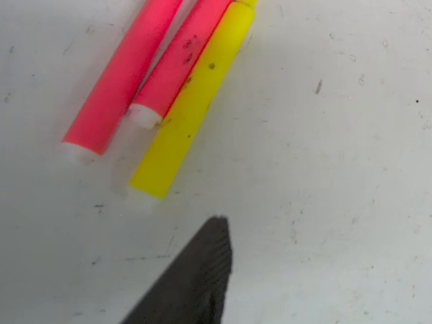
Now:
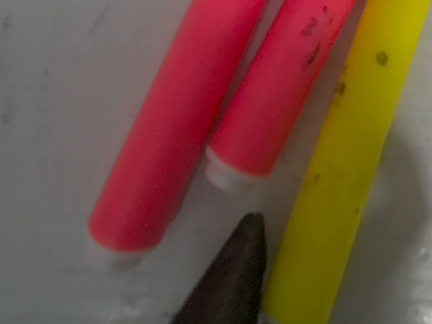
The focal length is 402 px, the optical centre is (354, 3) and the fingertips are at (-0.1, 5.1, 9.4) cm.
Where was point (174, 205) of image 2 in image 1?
[112, 133]
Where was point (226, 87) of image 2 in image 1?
[141, 77]
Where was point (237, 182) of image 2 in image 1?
[149, 118]
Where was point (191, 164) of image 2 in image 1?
[122, 113]
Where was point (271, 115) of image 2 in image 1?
[167, 85]
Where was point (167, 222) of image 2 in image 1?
[108, 142]
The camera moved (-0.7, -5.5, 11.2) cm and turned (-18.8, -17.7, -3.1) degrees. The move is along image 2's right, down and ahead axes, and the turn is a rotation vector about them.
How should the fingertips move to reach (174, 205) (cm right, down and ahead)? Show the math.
Same point in image 1: (112, 133)
Lens distortion: small
Without the rotation = (112, 133) rotated by (18.8, 17.7, 3.1) degrees = (263, -19)
Parallax in y = -19 − 205 = -224 px
Pixels from centre = -19 − 3 = -22 px
Depth = (focal length × move down − pixels from centre × move ahead) / parallax = (402 × (-5.5) − (-22) × 11.2) / (-224) = (-2211 − (-246.4)) / (-224) = -1964.6 / (-224) = 8.8 cm
Right of the camera ≈ -3.9 cm
Down from the camera ≈ 4.1 cm
Offset = (right, down, depth) − fingertips = (-3.9, 4.1, 8.8) − (-0.1, 5.1, 9.4) = (-3.8, -1.0, -0.6) cm
Between the fingers? maybe
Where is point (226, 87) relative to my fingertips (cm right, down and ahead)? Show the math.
Same point in image 1: (141, 77)
Lens distortion: small
Without the rotation = (141, 77) rotated by (18.8, 17.7, 3.1) degrees = (283, -65)
Parallax in y = -65 − 87 = -152 px
Pixels from centre = -65 − 3 = -68 px
Depth = (focal length × move down − pixels from centre × move ahead) / parallax = (402 × (-5.5) − (-68) × 11.2) / (-152) = (-2211 − (-761.6)) / (-152) = -1449.4 / (-152) = 9.5 cm
Right of the camera = (x − centre x) × depth / focal length = (226 − 354) × 9.5 / 402 = -3.0 cm
Down from the camera = (y − centre y) × depth / focal length = (87 − 3) × 9.5 / 402 = 2.0 cm
Offset = (right, down, depth) − fingertips = (-3.0, 2.0, 9.5) − (-0.1, 5.1, 9.4) = (-2.9, -3.1, 0.1) cm
Between the fingers? no
